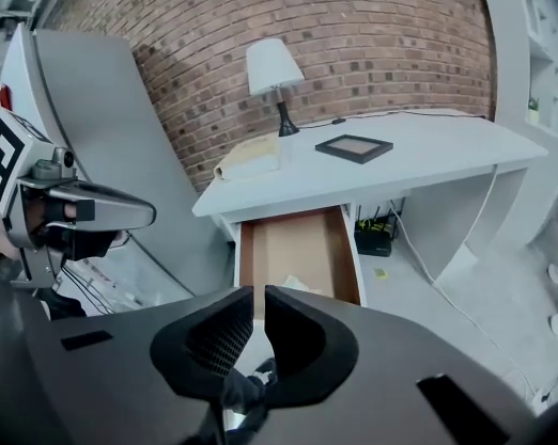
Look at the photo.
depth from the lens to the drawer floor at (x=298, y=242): 49.4 centimetres
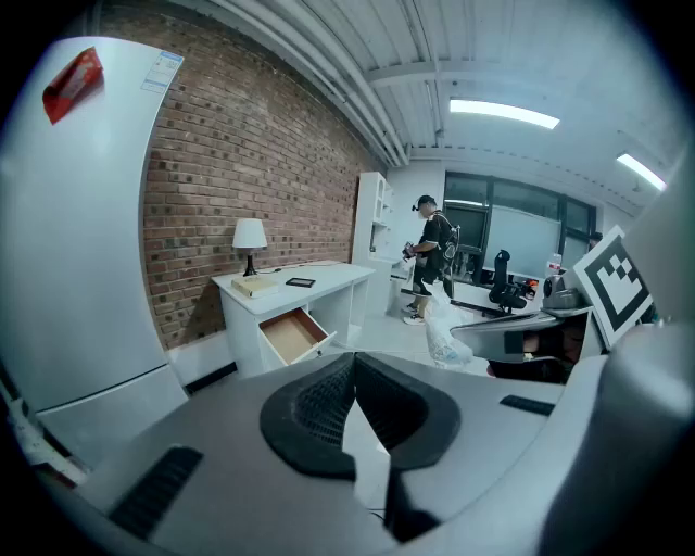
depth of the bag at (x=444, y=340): 14.0 centimetres
